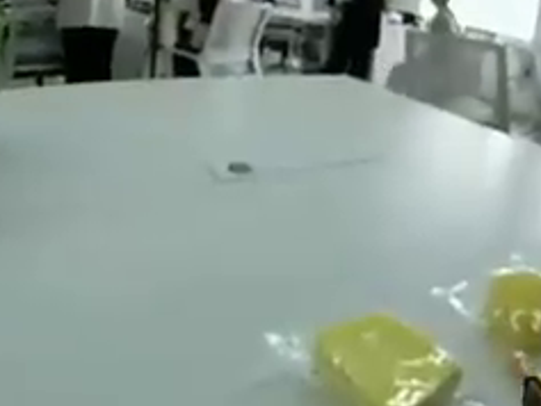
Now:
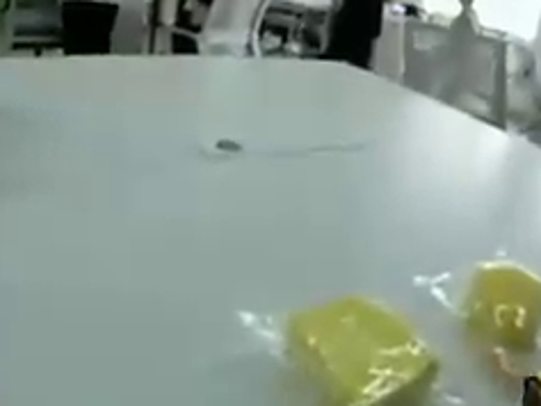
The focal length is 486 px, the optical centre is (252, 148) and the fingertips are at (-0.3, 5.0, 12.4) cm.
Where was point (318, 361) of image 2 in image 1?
[343, 378]
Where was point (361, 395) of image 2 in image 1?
out of view
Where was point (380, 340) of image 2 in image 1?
[402, 353]
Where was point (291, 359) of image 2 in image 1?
[318, 377]
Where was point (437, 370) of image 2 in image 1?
[459, 378]
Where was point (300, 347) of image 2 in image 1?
[326, 365]
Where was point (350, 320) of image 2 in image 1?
[372, 335]
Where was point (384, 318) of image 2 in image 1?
[405, 330]
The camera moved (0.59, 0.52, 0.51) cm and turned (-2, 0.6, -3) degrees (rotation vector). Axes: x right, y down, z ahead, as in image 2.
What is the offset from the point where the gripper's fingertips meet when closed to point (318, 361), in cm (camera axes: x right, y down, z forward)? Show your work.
Same point in image 1: (343, 378)
Lens distortion: too large to triangulate
Estimated depth ~ 27.6 cm
Right of the camera ~ 4.1 cm
Down from the camera ~ 13.1 cm
Offset = (right, down, depth) - fingertips = (4.1, 13.1, 27.6) - (-0.3, 5.0, 12.4) = (4.4, 8.1, 15.2) cm
Between the fingers? no
